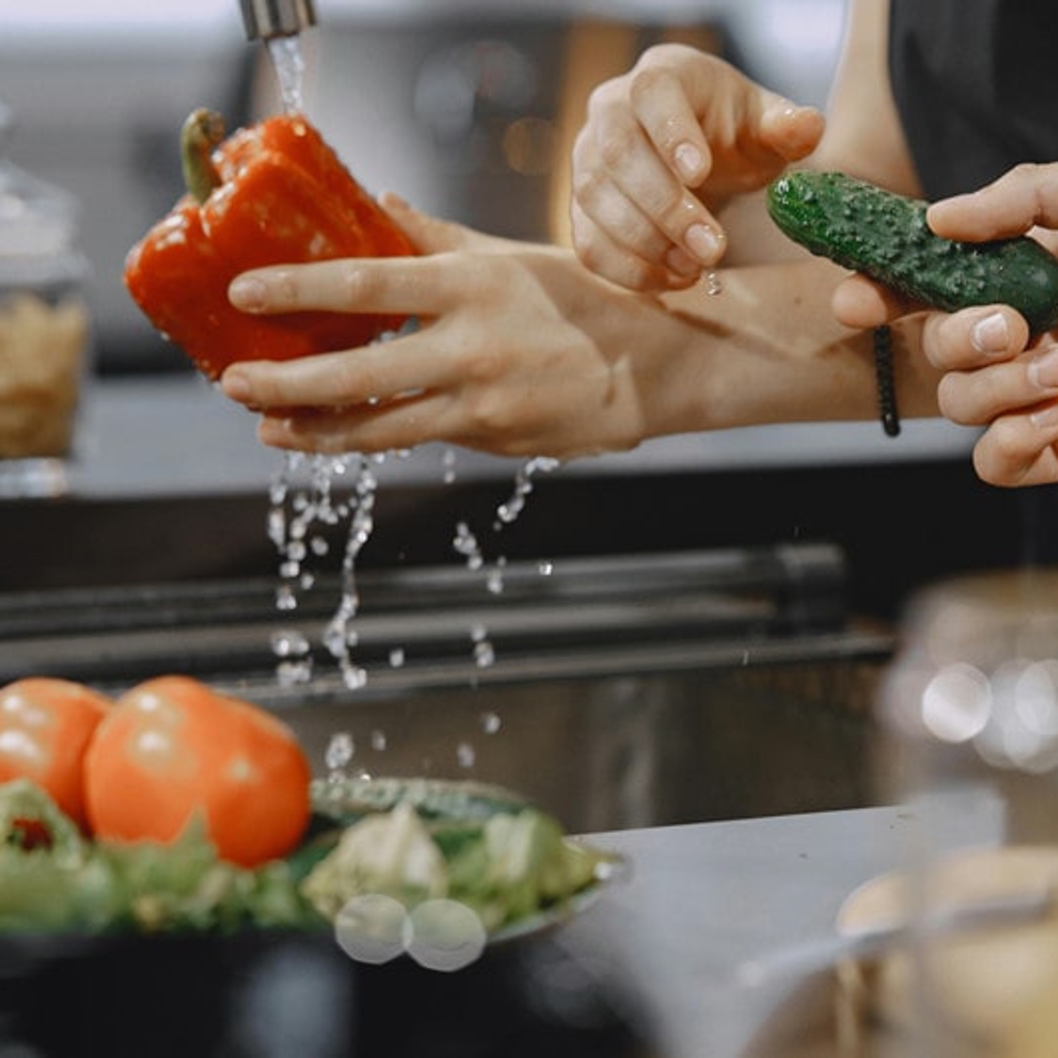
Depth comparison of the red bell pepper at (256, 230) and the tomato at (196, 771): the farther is the red bell pepper.
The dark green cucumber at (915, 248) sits 1.146 m from the camera.
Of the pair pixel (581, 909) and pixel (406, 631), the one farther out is pixel (406, 631).
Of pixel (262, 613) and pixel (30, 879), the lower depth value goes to pixel (30, 879).
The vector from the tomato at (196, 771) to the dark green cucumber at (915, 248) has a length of 0.311 m.
